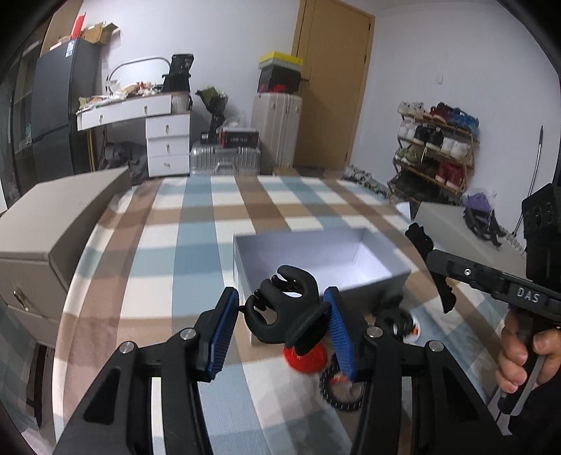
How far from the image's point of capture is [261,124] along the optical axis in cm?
151.0

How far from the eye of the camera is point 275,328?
0.102m

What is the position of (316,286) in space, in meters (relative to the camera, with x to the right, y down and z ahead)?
(0.020, 0.026, 0.118)

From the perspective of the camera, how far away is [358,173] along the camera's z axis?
2.066 m

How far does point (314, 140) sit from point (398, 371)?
237.8 centimetres

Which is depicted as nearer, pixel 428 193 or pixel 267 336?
pixel 267 336

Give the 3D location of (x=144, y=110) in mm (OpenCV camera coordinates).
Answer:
(-946, -897, 1080)

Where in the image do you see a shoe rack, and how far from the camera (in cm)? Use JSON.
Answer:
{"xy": [438, 151], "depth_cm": 109.2}

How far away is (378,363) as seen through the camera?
0.061 metres

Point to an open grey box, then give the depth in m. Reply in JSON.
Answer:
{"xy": [326, 252], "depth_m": 0.285}

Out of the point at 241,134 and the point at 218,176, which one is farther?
the point at 241,134

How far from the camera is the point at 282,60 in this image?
4.081 feet

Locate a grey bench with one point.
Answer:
(53, 224)

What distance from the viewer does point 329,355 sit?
18.9cm

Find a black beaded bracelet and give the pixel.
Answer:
(337, 392)

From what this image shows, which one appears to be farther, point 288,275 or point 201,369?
point 288,275

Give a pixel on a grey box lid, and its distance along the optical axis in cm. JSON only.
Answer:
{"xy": [463, 228], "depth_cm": 41.1}

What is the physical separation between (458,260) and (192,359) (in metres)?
0.188

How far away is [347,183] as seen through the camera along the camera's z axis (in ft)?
2.185

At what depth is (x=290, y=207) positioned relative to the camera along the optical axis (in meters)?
0.447

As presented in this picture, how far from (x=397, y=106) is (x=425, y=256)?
218.4 centimetres

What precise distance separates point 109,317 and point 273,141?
1597mm
